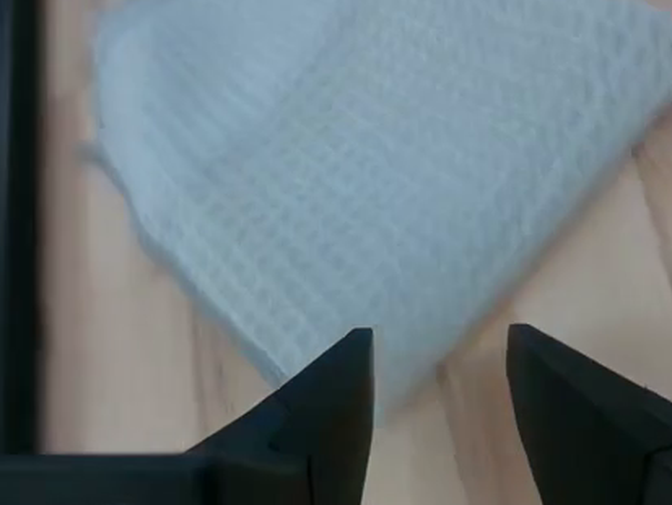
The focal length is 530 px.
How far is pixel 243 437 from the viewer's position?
6.3cm

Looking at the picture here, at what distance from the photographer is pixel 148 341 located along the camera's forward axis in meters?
0.233

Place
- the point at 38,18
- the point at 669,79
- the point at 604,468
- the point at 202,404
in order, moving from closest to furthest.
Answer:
the point at 604,468
the point at 669,79
the point at 202,404
the point at 38,18

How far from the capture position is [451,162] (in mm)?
172

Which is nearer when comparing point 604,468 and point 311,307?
point 604,468

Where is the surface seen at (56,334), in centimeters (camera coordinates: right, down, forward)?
(-13.2, 3.9, 26.3)

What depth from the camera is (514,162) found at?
16.3 centimetres

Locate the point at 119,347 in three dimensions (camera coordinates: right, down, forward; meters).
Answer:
(-0.094, 0.042, 0.241)

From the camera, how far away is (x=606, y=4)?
0.523ft

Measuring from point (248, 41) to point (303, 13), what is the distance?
0.027 meters

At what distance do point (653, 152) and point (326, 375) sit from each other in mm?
124

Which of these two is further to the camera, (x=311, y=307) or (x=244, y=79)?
(x=244, y=79)

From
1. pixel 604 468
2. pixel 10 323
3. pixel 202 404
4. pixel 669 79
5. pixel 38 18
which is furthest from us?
pixel 38 18

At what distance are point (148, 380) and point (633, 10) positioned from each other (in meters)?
0.226

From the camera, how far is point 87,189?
270mm

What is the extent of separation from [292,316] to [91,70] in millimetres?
191

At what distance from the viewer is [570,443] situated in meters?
0.073

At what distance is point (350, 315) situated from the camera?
0.172 metres

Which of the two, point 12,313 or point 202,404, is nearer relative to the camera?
point 202,404

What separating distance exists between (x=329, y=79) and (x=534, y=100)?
79 mm

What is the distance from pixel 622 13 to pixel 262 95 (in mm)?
133

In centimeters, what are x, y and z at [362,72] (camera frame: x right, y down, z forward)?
(1.0, -6.8, 19.9)

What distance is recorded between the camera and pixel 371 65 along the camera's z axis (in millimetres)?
198
